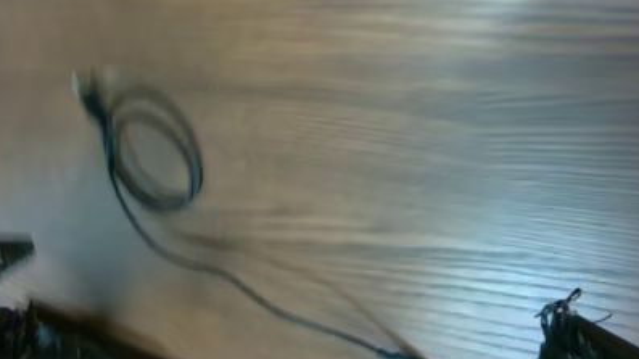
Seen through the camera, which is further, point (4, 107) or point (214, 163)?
point (4, 107)

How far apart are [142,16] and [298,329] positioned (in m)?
0.267

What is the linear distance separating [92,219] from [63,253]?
0.092 meters

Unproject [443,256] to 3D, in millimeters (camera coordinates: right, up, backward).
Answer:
(74, -46, -324)

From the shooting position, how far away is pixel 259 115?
35.1cm

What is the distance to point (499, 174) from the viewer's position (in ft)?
0.932

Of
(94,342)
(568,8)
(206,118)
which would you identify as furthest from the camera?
(94,342)

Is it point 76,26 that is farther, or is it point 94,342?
point 94,342

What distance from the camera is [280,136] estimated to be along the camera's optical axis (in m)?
0.349

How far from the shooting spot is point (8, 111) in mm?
516

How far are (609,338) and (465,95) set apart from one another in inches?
8.13

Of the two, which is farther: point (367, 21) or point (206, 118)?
point (206, 118)

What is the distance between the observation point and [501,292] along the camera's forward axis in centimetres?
31.3

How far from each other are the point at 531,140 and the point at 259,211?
19.7 centimetres

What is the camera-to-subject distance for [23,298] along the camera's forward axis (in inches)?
26.41

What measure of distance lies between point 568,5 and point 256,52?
181 mm

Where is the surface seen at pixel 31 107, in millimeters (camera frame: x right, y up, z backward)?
(-282, 71, -490)

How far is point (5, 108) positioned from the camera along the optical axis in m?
0.516

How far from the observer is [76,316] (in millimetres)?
608

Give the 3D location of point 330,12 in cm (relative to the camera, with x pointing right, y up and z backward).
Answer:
(0.6, 9.6, -29.5)

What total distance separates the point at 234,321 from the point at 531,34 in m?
0.332

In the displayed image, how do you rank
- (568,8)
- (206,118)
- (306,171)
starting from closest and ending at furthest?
(568,8)
(306,171)
(206,118)

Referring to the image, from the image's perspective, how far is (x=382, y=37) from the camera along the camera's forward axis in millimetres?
286
